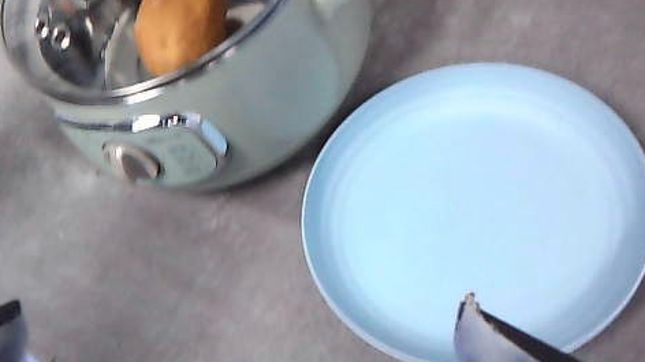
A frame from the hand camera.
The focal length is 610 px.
Bucketing x into two bins where bin 0 is the right half, which does the potato fall in, column 0 or column 1? column 1
Which way should the potato be pushed to move it toward the middle of the photo, right or left? right
